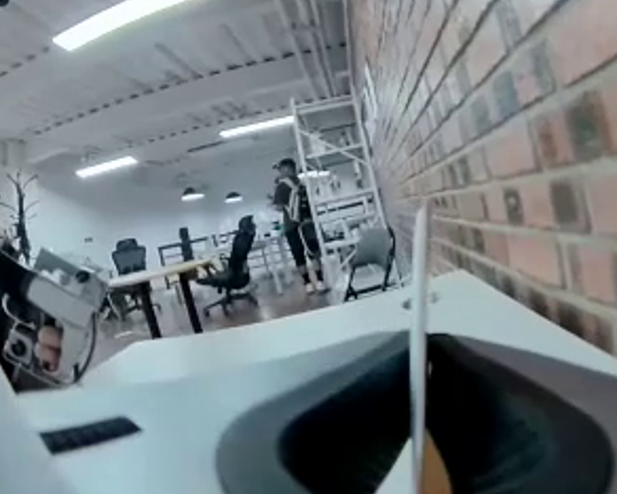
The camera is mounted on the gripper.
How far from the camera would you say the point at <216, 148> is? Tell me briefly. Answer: 189.5 inches or so.
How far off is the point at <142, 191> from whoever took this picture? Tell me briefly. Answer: Looks like 206.9 inches.
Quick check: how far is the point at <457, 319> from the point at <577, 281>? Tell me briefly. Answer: Close to 5.7 inches.
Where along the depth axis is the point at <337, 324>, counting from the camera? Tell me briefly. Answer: The point at <337, 324> sits about 18.4 inches away.
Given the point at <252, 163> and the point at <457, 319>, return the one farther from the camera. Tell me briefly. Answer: The point at <252, 163>, I'd say.
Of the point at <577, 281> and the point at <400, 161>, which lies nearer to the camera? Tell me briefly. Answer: The point at <577, 281>, by the look of it.
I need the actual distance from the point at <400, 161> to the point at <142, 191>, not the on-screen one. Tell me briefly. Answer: They're about 203.7 inches apart.
